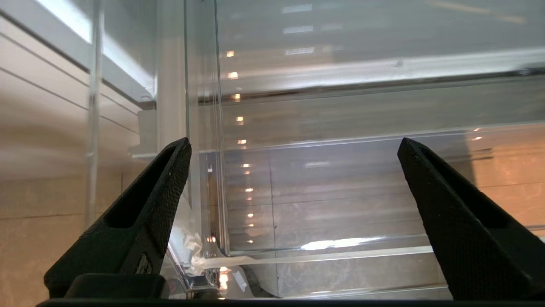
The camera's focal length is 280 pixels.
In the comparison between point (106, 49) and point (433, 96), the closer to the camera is point (106, 49).
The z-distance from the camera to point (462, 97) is 326 mm.
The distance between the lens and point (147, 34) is 255 mm.
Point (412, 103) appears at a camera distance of 329 mm.
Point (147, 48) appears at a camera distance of 268 mm.
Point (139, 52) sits 265 mm from the camera.
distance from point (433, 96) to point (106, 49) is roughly 355 mm
